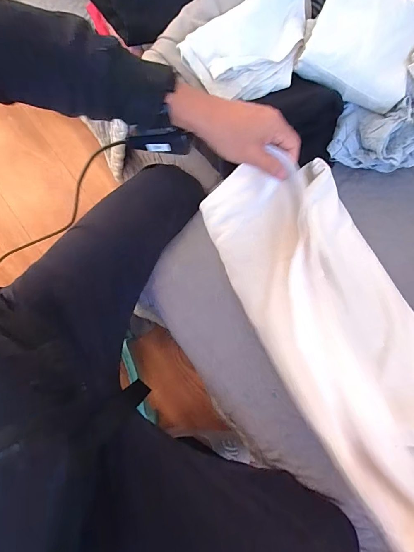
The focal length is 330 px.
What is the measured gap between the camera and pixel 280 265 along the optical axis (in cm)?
38.1

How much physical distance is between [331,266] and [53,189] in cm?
90.1

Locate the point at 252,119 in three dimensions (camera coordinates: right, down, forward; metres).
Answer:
(0.048, -0.165, 0.323)

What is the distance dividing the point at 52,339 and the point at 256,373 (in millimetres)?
288

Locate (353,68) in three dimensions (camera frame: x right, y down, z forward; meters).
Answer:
(0.216, -0.307, 0.437)

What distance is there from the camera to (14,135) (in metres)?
1.087

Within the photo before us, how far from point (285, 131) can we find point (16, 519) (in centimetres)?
38.7

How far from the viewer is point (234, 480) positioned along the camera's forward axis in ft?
1.443

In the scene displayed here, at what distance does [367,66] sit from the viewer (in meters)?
0.437

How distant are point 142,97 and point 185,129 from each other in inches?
2.47

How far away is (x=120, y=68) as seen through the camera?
0.275m

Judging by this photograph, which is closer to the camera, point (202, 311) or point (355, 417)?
point (355, 417)

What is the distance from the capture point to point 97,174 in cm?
105.7

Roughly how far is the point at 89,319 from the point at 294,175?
15.22 inches

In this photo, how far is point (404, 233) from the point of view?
0.512 meters

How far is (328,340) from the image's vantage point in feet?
1.206

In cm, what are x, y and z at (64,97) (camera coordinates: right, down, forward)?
(-13.5, -17.1, 30.4)

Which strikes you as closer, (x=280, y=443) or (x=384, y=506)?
(x=384, y=506)

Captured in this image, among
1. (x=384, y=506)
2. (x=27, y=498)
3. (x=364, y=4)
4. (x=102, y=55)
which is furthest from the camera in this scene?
(x=364, y=4)

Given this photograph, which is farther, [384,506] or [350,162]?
[350,162]

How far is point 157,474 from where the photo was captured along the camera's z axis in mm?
437

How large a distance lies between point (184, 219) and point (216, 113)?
0.802 ft

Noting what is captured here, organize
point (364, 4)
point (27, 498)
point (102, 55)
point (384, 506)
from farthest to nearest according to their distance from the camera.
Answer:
1. point (364, 4)
2. point (384, 506)
3. point (102, 55)
4. point (27, 498)
